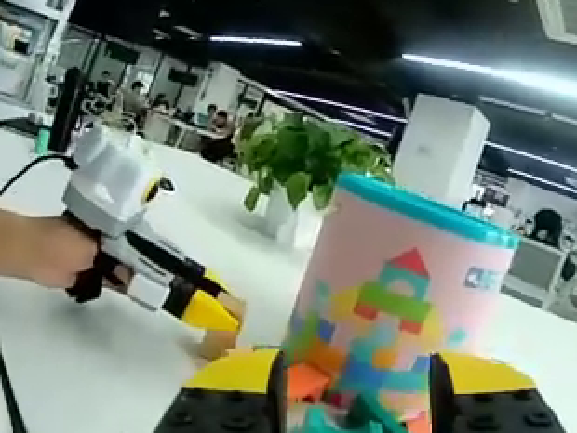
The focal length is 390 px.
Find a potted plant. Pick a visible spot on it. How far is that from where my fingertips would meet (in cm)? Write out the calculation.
Where the fingertips would meet: at (375, 336), depth ≈ 12.8 cm
Potted plant: at (295, 157), depth ≈ 78.8 cm
Ahead = object depth − fingertip depth = 78.8 − 12.8 = 66.0 cm
Right of the fingertips ≈ -10.9 cm
Down from the fingertips ≈ -9.7 cm
Distance = √(ahead² + right² + down²) = √(66.0² + (-10.9)² + (-9.7)²) = 67.6 cm
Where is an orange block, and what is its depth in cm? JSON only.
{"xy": [306, 380], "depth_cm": 29.9}
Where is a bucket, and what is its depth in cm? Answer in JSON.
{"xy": [406, 272], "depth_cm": 31.0}
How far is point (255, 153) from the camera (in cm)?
86.1
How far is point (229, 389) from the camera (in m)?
0.08
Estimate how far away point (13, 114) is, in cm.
104.8
